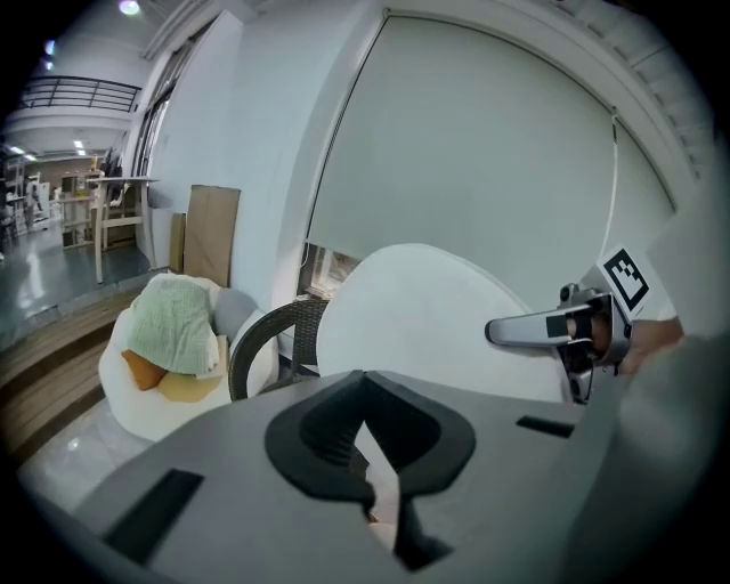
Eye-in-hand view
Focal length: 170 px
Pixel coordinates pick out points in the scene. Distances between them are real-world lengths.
- distance point (333, 161) to point (488, 194): 82 centimetres
- distance point (408, 164) to point (330, 139): 46 centimetres
- distance point (329, 211) to point (391, 189): 35 centimetres
- point (329, 211)-point (408, 164) closer to camera: point (408, 164)
- range to point (363, 259): 92 centimetres
- estimated depth of point (488, 194): 67 centimetres
- point (330, 139) distance from viewpoint: 77 centimetres
- depth to point (391, 189): 78 centimetres
